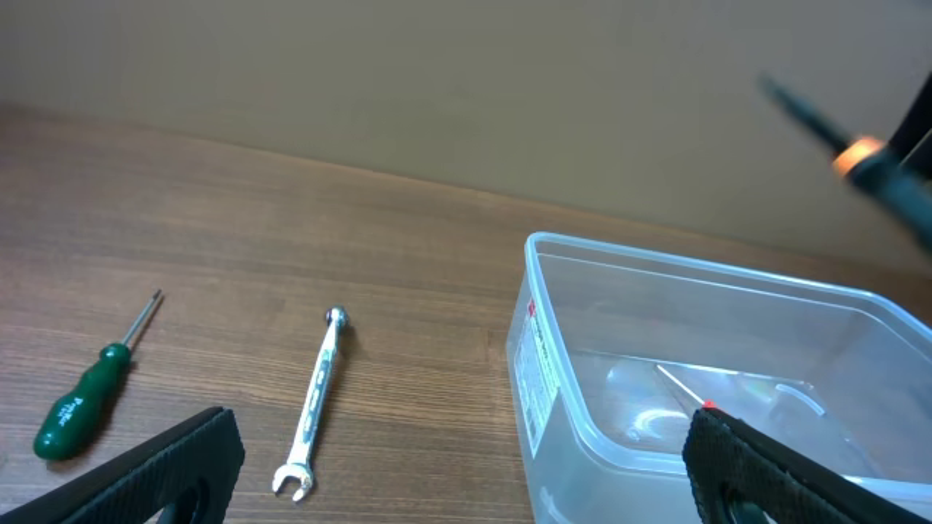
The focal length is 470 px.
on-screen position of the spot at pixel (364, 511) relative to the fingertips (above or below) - below
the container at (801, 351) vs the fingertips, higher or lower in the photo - higher
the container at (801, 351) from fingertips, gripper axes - right: 0.284 metres, down: 0.170 metres and forward: 0.254 metres
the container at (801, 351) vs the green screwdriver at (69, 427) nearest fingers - the green screwdriver
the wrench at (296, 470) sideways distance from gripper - left: 0.089 metres
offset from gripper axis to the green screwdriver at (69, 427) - left: 0.199 metres and down: 0.105 metres
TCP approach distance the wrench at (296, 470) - 0.102 metres
